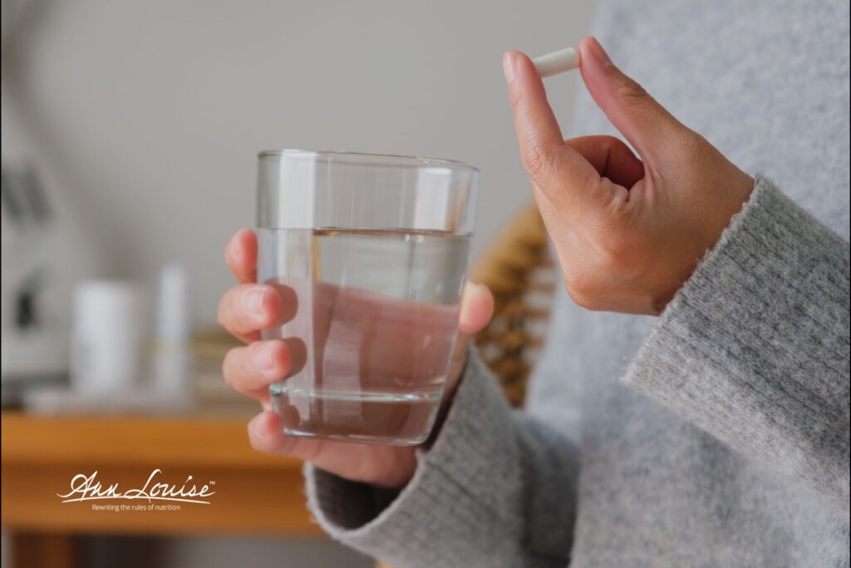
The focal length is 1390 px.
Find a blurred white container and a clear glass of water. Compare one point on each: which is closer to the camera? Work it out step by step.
Blurred white container: at (172, 332), depth ≈ 127.5 cm
Clear glass of water: at (364, 288), depth ≈ 51.9 cm
Compare the depths: 51.9 < 127.5
Answer: clear glass of water
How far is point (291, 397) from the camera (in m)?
0.540
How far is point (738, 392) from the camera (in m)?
0.538
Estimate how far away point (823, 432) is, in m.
0.550
